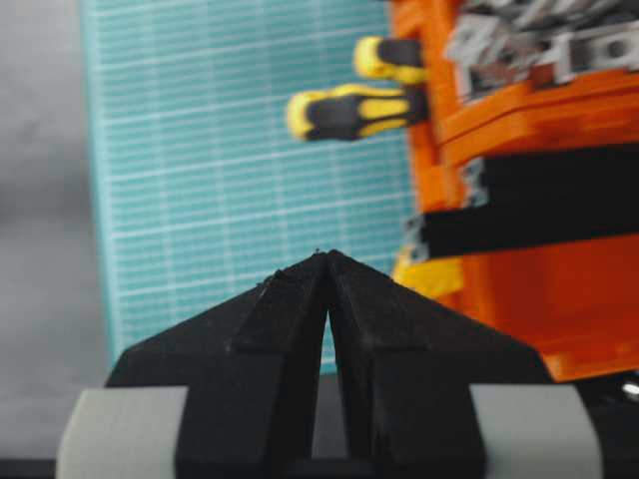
> Which has the larger distance to the camera, the rack near x=559, y=278 or point x=185, y=52?
Options: the rack near x=559, y=278 | point x=185, y=52
point x=185, y=52
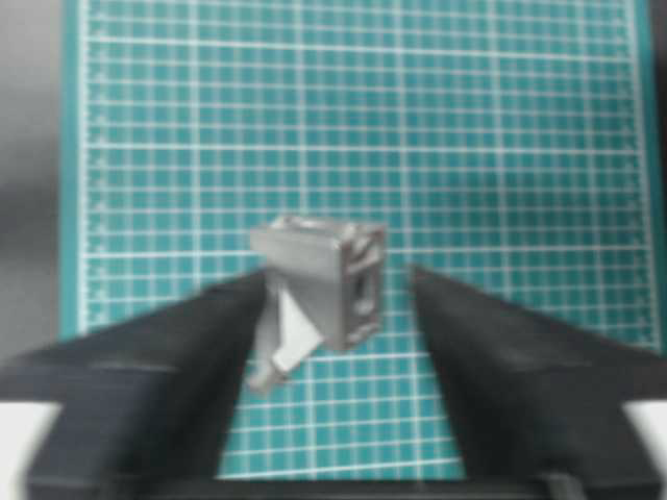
> Which has the larger distance to the camera, point x=465, y=295 or the mat near x=500, y=136?
Options: point x=465, y=295 | the mat near x=500, y=136
the mat near x=500, y=136
